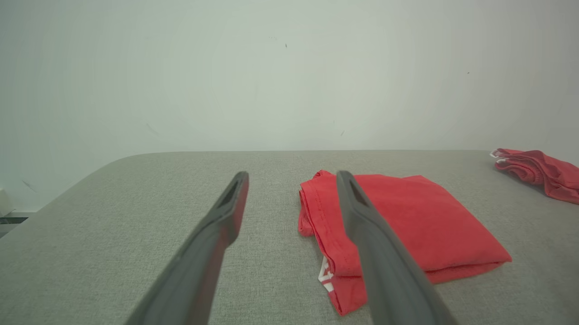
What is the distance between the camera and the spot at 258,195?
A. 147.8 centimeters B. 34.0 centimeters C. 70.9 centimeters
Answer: B
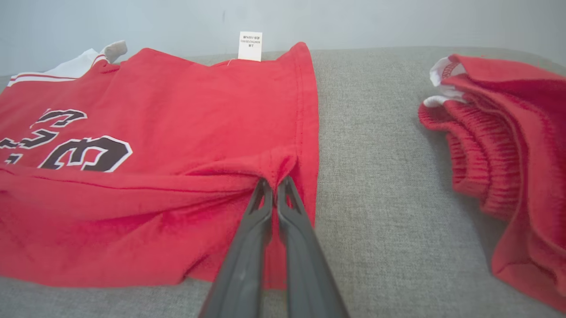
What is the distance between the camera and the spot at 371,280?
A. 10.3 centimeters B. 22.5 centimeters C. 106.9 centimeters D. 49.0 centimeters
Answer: A
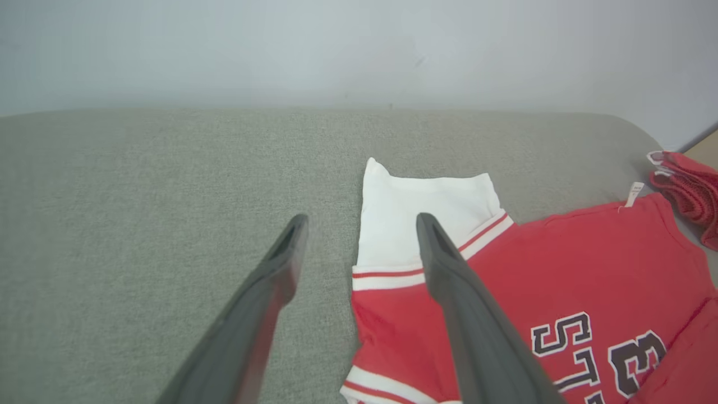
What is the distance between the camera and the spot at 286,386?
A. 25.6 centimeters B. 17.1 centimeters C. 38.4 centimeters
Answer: B
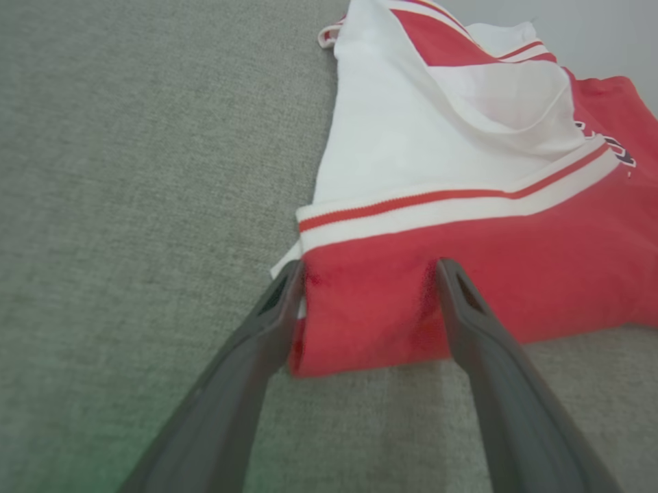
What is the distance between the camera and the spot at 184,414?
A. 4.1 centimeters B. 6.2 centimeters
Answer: B
